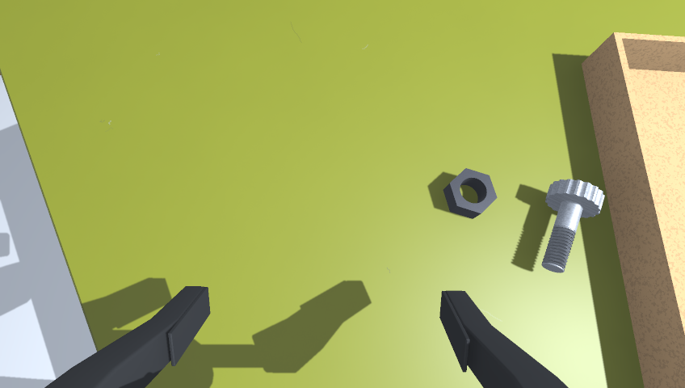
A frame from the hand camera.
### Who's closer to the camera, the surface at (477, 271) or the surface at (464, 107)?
The surface at (477, 271) is nearer.

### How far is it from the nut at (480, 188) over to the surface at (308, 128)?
Straight line: 117 mm.

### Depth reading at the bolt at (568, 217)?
Roughly 209 mm.

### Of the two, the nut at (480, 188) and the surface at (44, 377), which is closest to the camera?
The nut at (480, 188) is closer.

